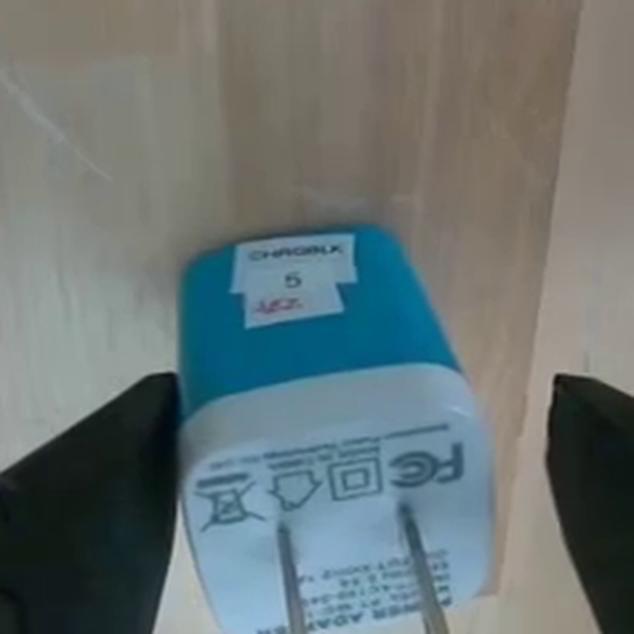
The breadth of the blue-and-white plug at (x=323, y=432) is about 3.1 cm.
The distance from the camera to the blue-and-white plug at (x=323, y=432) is 8.6 cm.
